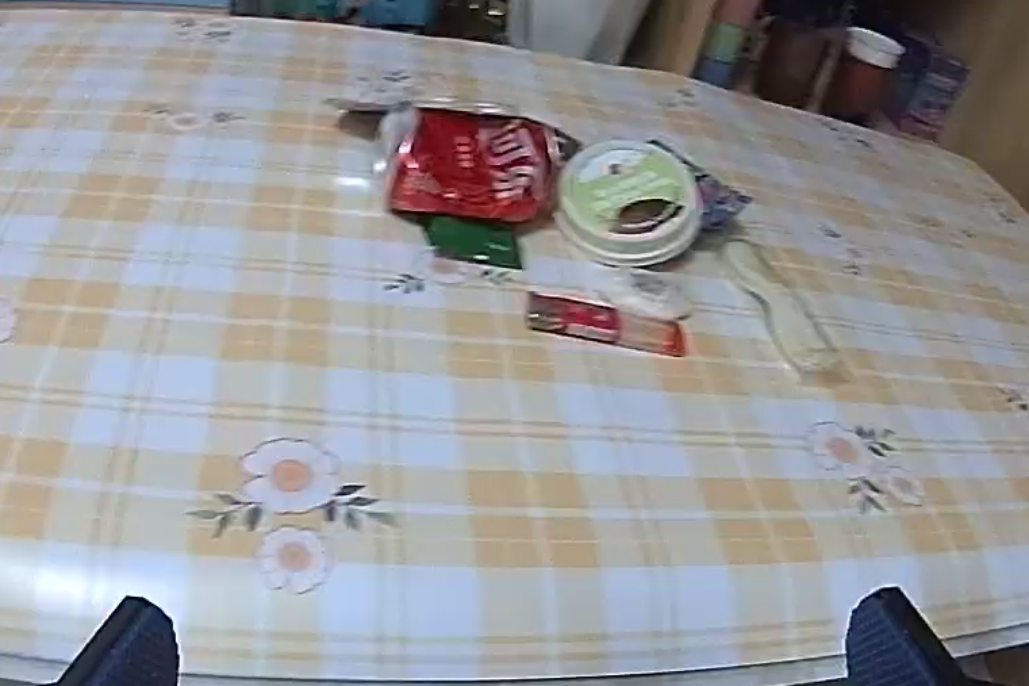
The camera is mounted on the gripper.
Question: Ignore everything else; how wide is the crushed red can seen at (446, 158) (cm)? Round it. Say it as you would aloud.
Answer: Ten centimetres.

Question: Distance of the crushed red can seen at (446, 158) relative to the small green packet seen at (461, 238) (cm)? Round it. Say it as you would aloud.
Answer: Five centimetres.

Question: Need depth of the crushed red can seen at (446, 158) from the camera. [cm] Round it. Say it as you would aloud.
Answer: Forty-seven centimetres.

